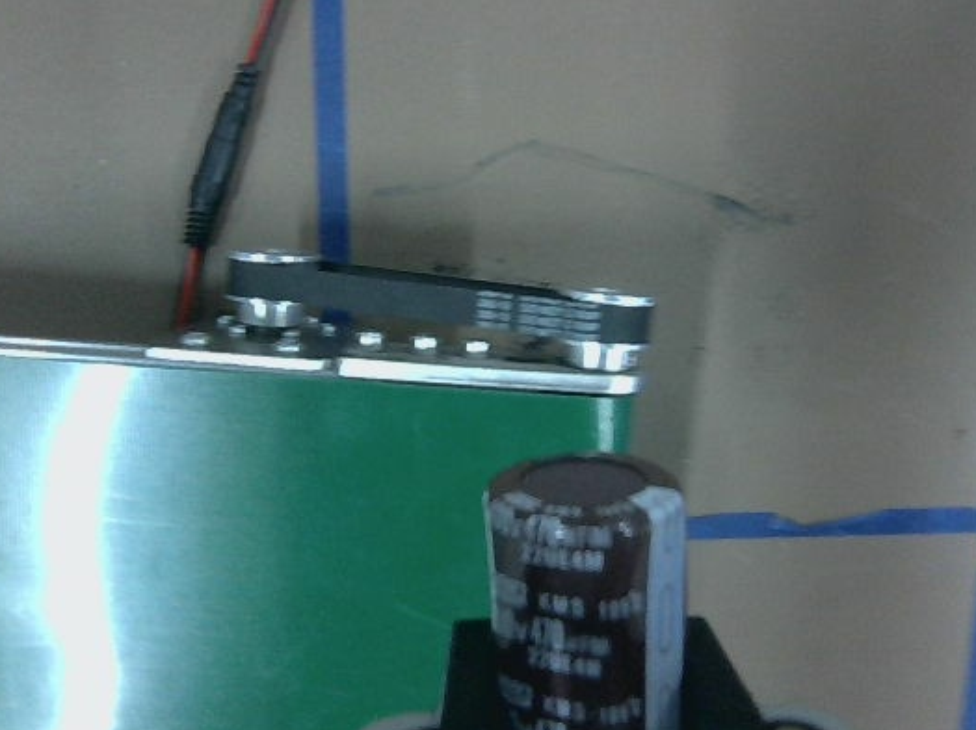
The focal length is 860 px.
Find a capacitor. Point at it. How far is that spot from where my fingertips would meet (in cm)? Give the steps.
Where the fingertips would meet: at (580, 670), depth ≈ 16.0 cm
Capacitor: at (582, 528), depth ≈ 12.2 cm
Ahead = object depth − fingertip depth = 12.2 − 16.0 = -3.8 cm
Right of the fingertips ≈ -0.2 cm
Down from the fingertips ≈ -3.4 cm
Total distance = √(ahead² + right² + down²) = √((-3.8)² + (-0.2)² + (-3.4)²) = 5.1 cm
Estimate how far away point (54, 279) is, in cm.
27.8
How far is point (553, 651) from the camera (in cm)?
12.3
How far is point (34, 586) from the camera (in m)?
0.225
